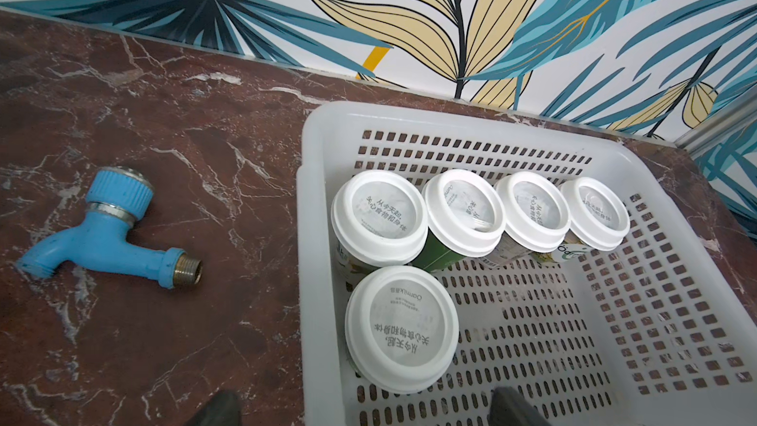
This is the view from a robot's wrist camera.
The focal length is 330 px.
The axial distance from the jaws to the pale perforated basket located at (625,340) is 171 mm.
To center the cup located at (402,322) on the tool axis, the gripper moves 24 mm right and 61 mm down.
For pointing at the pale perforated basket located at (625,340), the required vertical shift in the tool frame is down.
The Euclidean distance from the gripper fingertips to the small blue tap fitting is 230 mm.
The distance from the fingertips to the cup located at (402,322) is 114 mm.
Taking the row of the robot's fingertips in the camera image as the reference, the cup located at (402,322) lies above it.
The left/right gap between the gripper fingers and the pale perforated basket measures 256 mm right.
